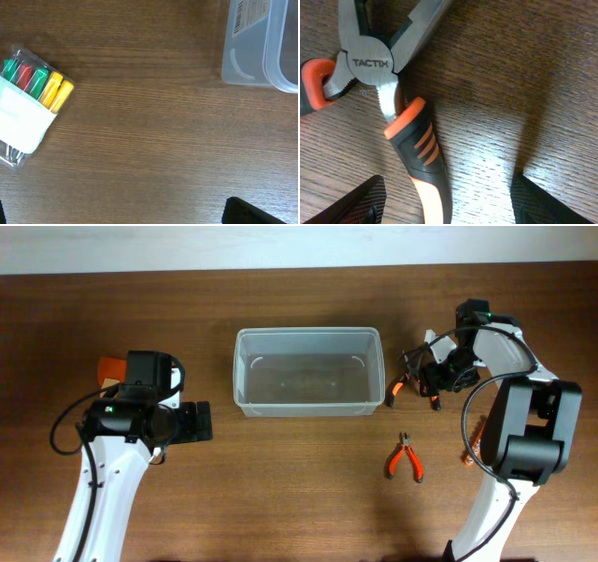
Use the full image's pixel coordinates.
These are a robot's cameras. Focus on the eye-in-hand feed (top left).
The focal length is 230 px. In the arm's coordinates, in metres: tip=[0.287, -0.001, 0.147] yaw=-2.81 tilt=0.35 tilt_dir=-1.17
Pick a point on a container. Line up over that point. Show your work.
Container: pixel (249, 53)
Spot straight below the gripper: (117, 144)
Offset right in the picture ≈ 0.101 m
Offset up in the picture ≈ 0.084 m
Picture right, in the arm's axes = (cos(yaw), sin(yaw)) = (cos(-2.81), sin(-2.81)) = (-0.946, -0.326)
Picture up, in the arm's axes = (-sin(yaw), cos(yaw)) = (0.326, -0.946)
Move = offset right * picture right + offset up * picture up = 0.101 * (-0.946, -0.326) + 0.084 * (0.326, -0.946) = (-0.068, -0.112) m
Target = tip + move = (0.287, -0.001) + (-0.068, -0.112) = (0.219, -0.113) m
Distance to move = sqrt((-0.068)^2 + (-0.112)^2) = 0.131 m
Lined up before moving (within 0.02 m)? 0.131 >= 0.02, so no
